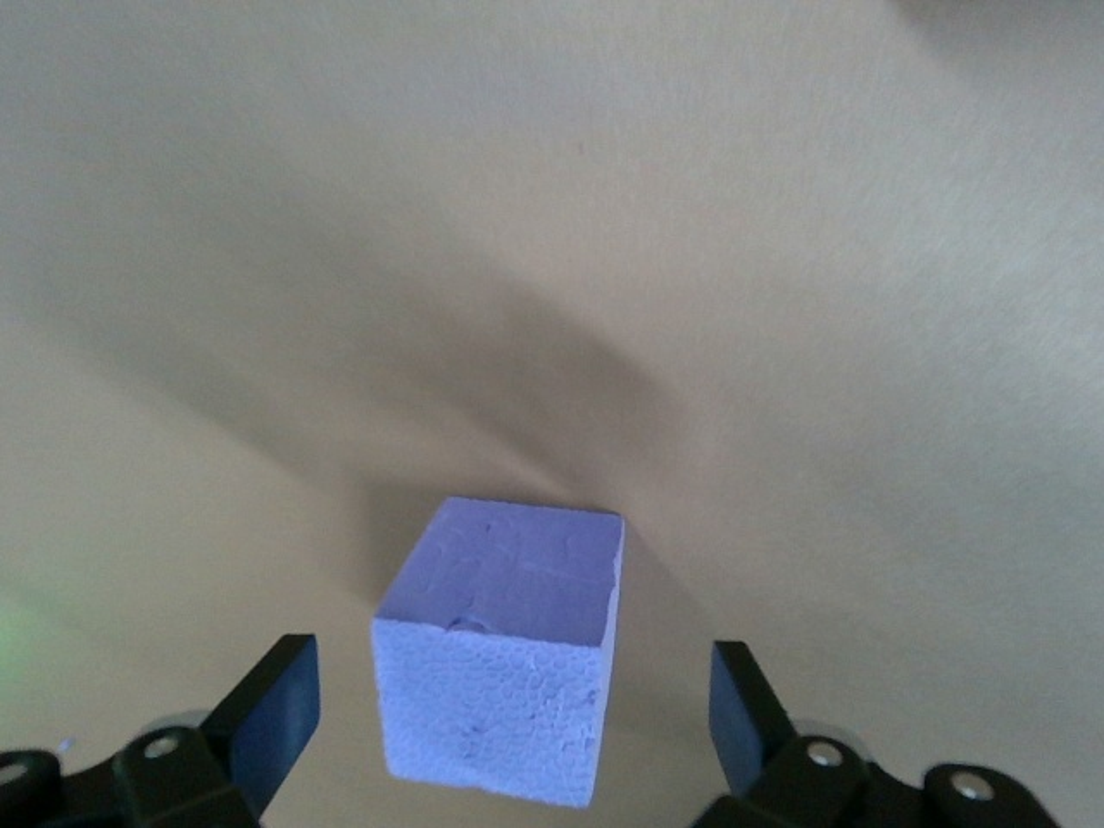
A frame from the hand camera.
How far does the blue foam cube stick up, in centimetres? 5.9
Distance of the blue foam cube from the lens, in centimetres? 16.5
